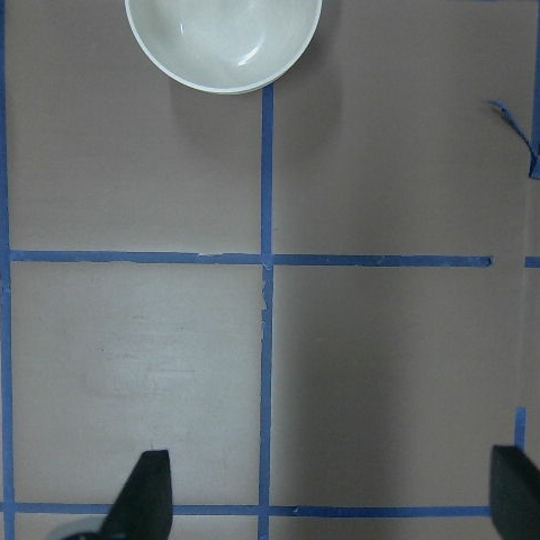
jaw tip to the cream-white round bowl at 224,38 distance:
405 mm.
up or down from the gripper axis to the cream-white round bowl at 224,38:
Up.
